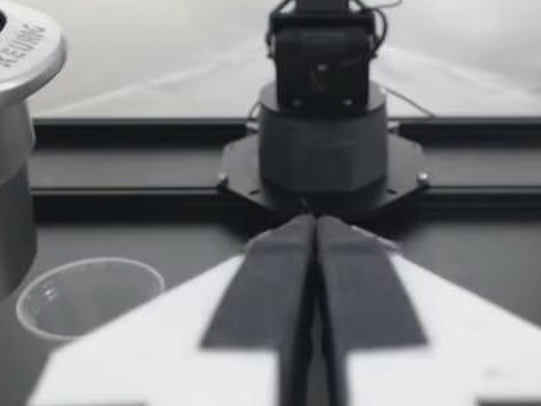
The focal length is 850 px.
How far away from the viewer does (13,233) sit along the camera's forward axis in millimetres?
339

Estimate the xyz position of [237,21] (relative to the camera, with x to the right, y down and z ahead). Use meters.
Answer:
(-0.037, -0.204, 0.961)

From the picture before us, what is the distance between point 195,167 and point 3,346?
0.972 feet

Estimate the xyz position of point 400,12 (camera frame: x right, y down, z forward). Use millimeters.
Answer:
(148, -218, 961)

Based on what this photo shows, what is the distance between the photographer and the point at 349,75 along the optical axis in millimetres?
693

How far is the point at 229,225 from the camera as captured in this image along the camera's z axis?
29.55 inches

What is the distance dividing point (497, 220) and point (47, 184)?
1.394 ft

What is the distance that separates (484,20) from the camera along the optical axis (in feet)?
3.147

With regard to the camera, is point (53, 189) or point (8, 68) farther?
point (53, 189)

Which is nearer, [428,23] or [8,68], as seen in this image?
[8,68]

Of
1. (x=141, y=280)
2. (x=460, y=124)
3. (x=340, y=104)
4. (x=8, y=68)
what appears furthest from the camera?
(x=460, y=124)

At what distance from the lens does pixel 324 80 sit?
0.700 meters

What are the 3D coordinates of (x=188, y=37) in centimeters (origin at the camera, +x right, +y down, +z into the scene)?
(-9.2, -18.8, 97.1)

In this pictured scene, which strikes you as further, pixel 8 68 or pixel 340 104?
pixel 340 104

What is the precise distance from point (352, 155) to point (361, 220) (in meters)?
0.059

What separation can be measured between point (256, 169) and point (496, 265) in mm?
240

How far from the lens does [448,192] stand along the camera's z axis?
768 mm

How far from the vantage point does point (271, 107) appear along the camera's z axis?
74.2 cm

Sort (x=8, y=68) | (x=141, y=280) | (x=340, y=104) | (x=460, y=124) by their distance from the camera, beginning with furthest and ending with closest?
(x=460, y=124), (x=340, y=104), (x=141, y=280), (x=8, y=68)

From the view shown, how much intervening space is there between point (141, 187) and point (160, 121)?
15.6 centimetres

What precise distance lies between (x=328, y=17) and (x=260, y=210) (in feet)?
0.592

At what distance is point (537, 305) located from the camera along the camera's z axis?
0.631 meters

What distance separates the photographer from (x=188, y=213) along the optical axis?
77.3cm
